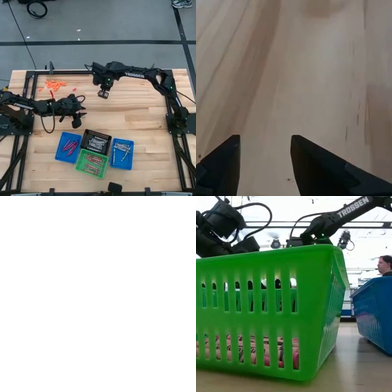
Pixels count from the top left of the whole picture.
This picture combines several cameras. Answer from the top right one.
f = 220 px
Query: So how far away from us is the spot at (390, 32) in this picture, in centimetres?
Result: 31.0 centimetres
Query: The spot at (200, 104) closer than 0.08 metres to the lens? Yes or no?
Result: no
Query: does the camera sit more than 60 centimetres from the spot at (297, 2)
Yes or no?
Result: no
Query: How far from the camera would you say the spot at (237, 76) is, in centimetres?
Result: 23.0 centimetres
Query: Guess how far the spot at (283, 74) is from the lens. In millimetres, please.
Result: 241 millimetres
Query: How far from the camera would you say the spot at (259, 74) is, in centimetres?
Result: 23.7 centimetres
